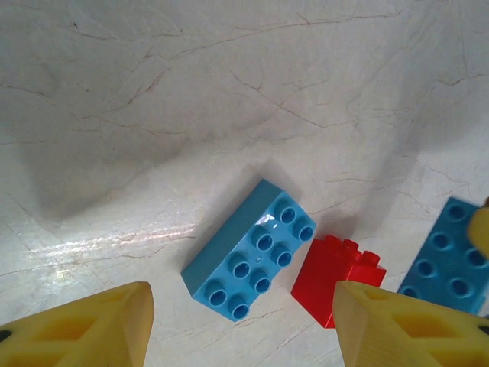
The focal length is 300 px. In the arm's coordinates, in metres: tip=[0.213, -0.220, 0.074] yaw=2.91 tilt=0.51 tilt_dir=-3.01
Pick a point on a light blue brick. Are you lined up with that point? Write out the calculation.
Light blue brick: pixel (248, 252)
Where the gripper would land: (185, 229)
Error right in the image ≈ 0.023 m
Error up in the image ≈ -0.009 m
Image right, in the arm's axes = (cos(yaw), sin(yaw)) = (cos(2.91), sin(2.91)) = (-0.973, 0.230)
Image up, in the arm's axes = (-sin(yaw), cos(yaw)) = (-0.230, -0.973)
Move = error right × image right + error up × image up = 0.023 × (-0.973, 0.230) + (-0.009) × (-0.230, -0.973) = (-0.020, 0.014) m
Target = tip + move = (0.213, -0.220) + (-0.020, 0.014) = (0.193, -0.206) m
Length of the move = √((-0.020)² + 0.014²) = 0.024 m
Lined up (within 0.02 m)? 0.024 ≥ 0.02, so no
